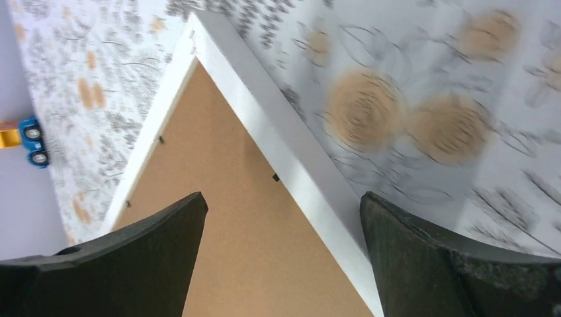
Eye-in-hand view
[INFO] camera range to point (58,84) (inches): 15.9
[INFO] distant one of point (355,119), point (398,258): point (355,119)
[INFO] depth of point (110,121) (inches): 13.0
